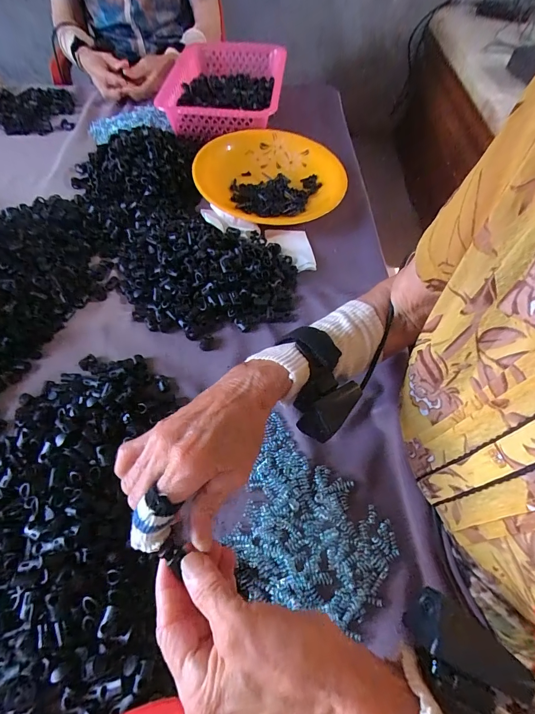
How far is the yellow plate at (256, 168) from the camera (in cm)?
56.5
